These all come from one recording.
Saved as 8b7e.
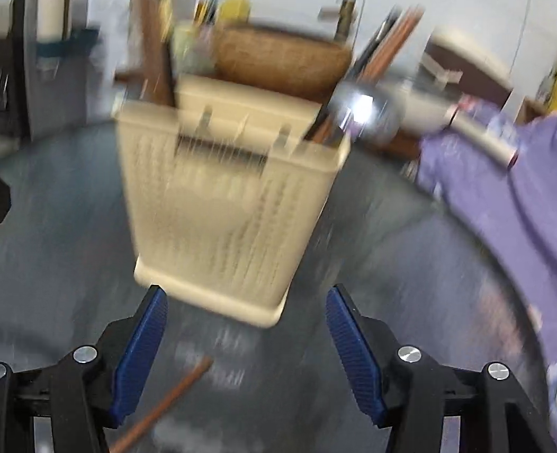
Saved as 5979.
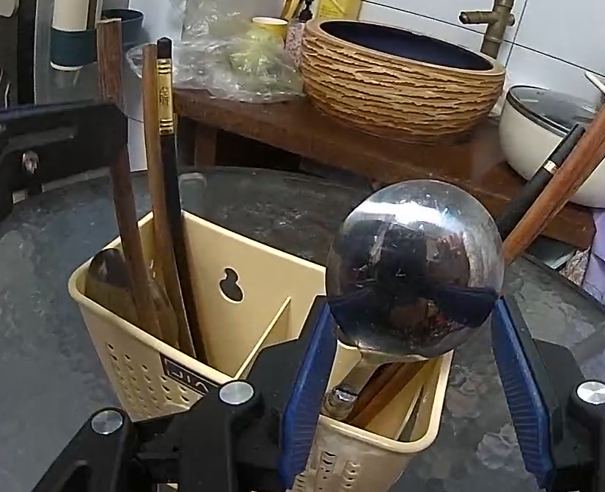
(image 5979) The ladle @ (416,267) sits 111 mm from the camera.
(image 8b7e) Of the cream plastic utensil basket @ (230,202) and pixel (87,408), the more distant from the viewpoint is the cream plastic utensil basket @ (230,202).
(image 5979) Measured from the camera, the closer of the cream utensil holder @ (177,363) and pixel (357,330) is pixel (357,330).
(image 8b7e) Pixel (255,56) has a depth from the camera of 670 mm.
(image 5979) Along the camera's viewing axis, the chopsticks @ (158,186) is 196 mm out.
